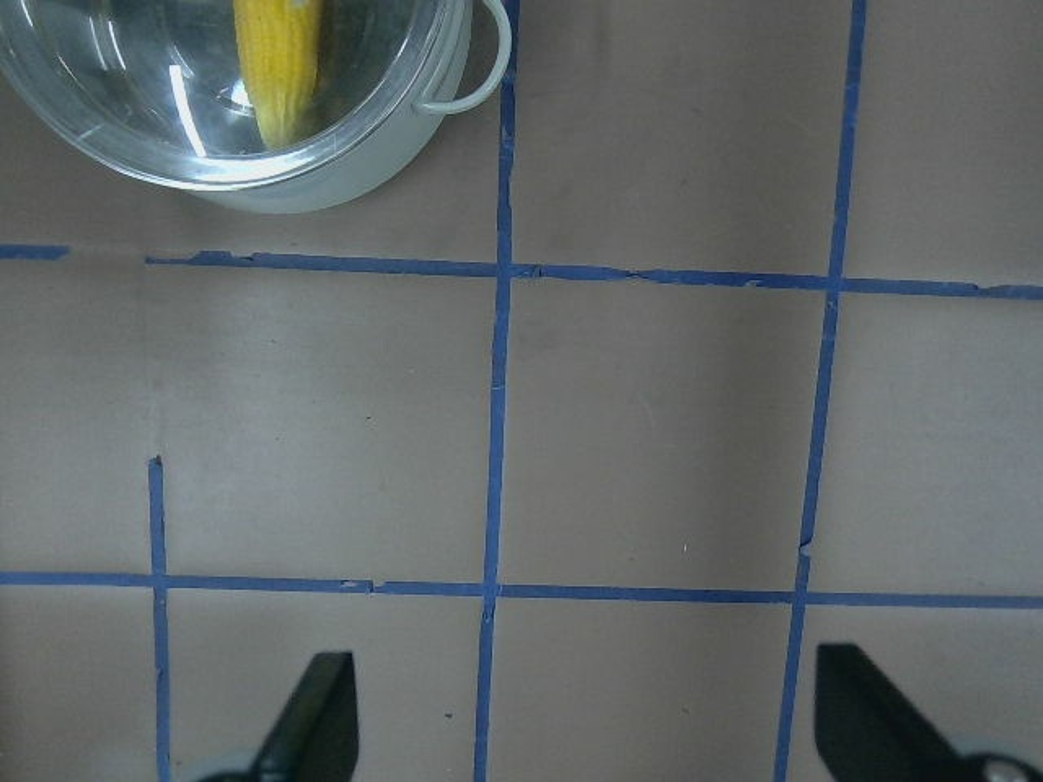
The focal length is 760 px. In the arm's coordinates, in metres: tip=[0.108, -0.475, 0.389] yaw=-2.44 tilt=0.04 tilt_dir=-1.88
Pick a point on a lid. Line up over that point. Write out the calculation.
Lid: pixel (136, 80)
Going straight down, the gripper lands at: (527, 421)
Error right in the image: about -0.226 m
Error up in the image: about 0.217 m
Image right, in the arm's axes = (cos(yaw), sin(yaw)) = (cos(-2.44), sin(-2.44)) = (-0.764, -0.645)
Image up, in the arm's axes = (-sin(yaw), cos(yaw)) = (0.645, -0.764)
Move = error right * image right + error up * image up = -0.226 * (-0.764, -0.645) + 0.217 * (0.645, -0.764) = (0.313, -0.020) m
New position = tip + move = (0.108, -0.475) + (0.313, -0.020) = (0.421, -0.495) m
Distance to move = sqrt(0.313^2 + (-0.020)^2) = 0.314 m
Lined up before the move (within 0.02 m)? 0.314 >= 0.02, so no
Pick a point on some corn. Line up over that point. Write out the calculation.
Corn: pixel (277, 31)
Going straight down, the gripper lands at: (527, 421)
Error right in the image: about -0.136 m
Error up in the image: about 0.236 m
Image right, in the arm's axes = (cos(yaw), sin(yaw)) = (cos(-2.44), sin(-2.44)) = (-0.764, -0.645)
Image up, in the arm's axes = (-sin(yaw), cos(yaw)) = (0.645, -0.764)
Move = error right * image right + error up * image up = -0.136 * (-0.764, -0.645) + 0.236 * (0.645, -0.764) = (0.256, -0.093) m
New position = tip + move = (0.108, -0.475) + (0.256, -0.093) = (0.364, -0.568) m
Distance to move = sqrt(0.256^2 + (-0.093)^2) = 0.272 m
Lined up before the move (within 0.02 m)? 0.272 >= 0.02, so no
